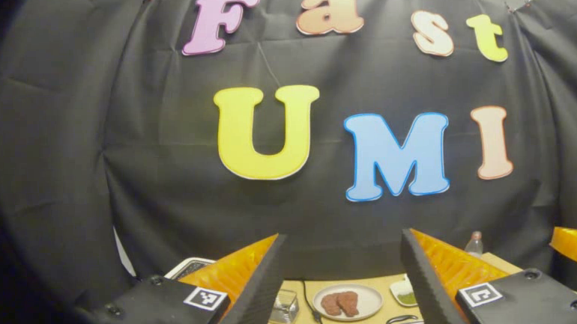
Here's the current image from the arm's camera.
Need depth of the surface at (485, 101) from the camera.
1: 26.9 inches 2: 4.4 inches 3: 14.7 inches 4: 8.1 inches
1
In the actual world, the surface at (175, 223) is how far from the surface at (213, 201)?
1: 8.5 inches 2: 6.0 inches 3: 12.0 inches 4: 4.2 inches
1
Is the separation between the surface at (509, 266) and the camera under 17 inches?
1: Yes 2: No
2
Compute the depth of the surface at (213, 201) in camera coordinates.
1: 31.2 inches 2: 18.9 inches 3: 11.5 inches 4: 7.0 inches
1
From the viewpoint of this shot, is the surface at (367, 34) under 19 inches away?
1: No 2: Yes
1
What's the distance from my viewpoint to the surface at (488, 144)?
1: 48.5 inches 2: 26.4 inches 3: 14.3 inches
2
